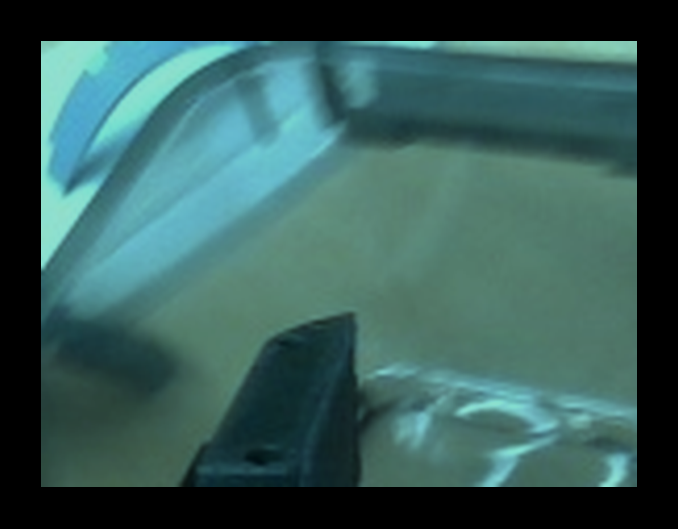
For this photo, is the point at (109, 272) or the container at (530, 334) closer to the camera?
The point at (109, 272)
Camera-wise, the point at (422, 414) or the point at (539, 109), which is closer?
The point at (539, 109)
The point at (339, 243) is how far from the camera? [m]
0.372 m
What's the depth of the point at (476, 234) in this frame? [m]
0.357 m
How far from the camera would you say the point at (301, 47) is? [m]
0.243 m
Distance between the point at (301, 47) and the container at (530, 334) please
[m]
0.137 m
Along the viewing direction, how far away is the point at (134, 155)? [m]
0.233 m
